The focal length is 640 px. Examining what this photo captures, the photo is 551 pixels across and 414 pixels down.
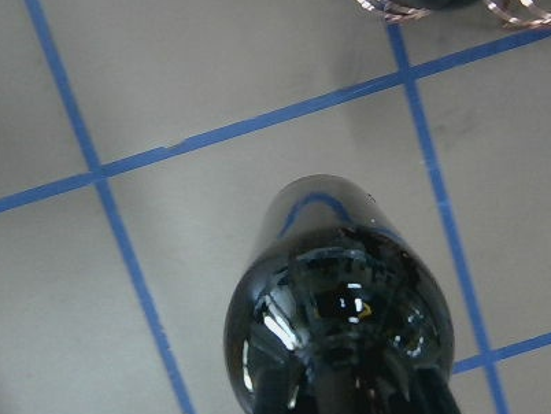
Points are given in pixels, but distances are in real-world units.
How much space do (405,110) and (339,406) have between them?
1.153 ft

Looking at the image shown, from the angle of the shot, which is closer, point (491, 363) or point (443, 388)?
point (443, 388)

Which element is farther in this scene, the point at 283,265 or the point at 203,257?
the point at 203,257

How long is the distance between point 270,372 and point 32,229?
1.248 feet

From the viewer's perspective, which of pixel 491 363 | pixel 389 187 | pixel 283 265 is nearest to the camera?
pixel 283 265

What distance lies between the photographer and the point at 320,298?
188 mm

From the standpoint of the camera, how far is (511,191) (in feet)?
1.579

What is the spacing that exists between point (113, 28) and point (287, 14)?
0.125 metres

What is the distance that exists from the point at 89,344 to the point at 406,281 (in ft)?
1.229

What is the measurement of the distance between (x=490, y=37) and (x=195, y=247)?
0.885 feet

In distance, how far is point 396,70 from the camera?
461 mm

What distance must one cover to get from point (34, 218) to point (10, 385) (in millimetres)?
139

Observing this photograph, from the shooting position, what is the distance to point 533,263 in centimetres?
49.5

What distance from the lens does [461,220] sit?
19.16 inches

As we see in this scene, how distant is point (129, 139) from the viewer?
0.474 m

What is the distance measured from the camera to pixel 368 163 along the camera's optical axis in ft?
1.565

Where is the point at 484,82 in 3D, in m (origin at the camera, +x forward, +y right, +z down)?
(0.462, 0.155, -0.092)

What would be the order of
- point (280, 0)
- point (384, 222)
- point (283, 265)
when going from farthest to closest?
point (280, 0) > point (384, 222) > point (283, 265)

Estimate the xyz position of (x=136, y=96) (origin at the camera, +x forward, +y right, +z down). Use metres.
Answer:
(0.467, -0.102, -0.081)

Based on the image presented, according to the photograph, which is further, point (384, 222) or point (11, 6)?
point (11, 6)

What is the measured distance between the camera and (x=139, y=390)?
52.1 centimetres

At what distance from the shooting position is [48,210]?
0.487 metres

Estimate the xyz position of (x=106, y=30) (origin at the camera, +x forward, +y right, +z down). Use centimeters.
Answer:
(45.6, -12.1, -12.6)
